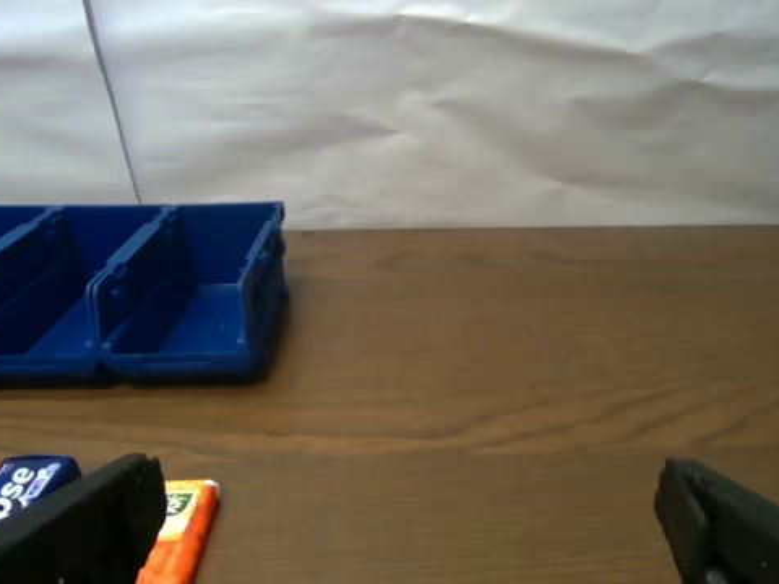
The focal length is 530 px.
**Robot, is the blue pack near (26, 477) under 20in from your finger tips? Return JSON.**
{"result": true}

